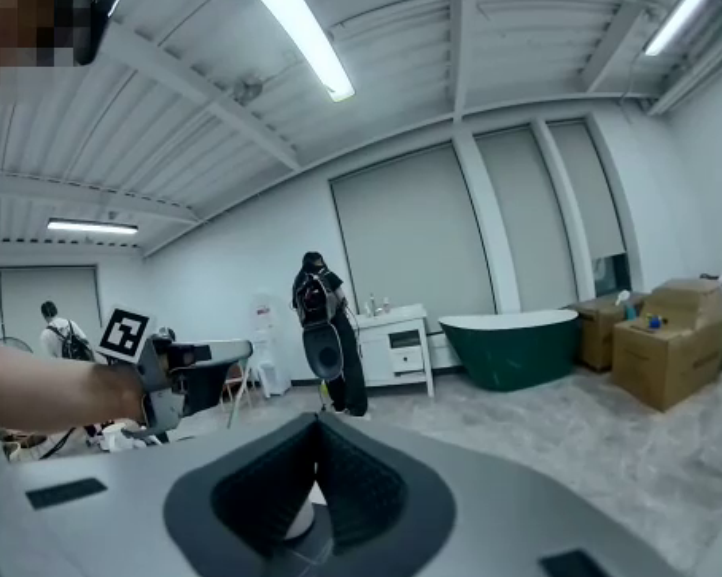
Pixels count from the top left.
Query: How far from the camera would you say the point at (204,299) is in m? Answer in a sentence.
Result: The distance from the camera to the point at (204,299) is 3.41 m.
Query: please estimate depth for the point at (240,202)
Give it in m. Answer in a sentence.
Result: In camera coordinates, the point at (240,202) has a depth of 3.19 m.
Query: How much distance separates the camera from the point at (239,83) in m? Answer in a sentence.
Result: Relative to the camera, the point at (239,83) sits at a depth of 1.20 m.
Query: please estimate depth for the point at (454,321)
Give it in m. Answer in a sentence.
Result: Relative to the camera, the point at (454,321) sits at a depth of 2.32 m.
Query: What's the camera depth reading for the point at (344,185) in m? Tell me briefly.
Result: The camera depth at the point at (344,185) is 2.94 m.
Query: distance camera the point at (285,305)
Give it in m. Answer in a sentence.
Result: In this image, the depth of the point at (285,305) is roughly 3.06 m.
Query: Report the depth value at the point at (399,204). Give it in m. Answer in a sentence.
Result: Measured from the camera, the point at (399,204) is 2.81 m away.
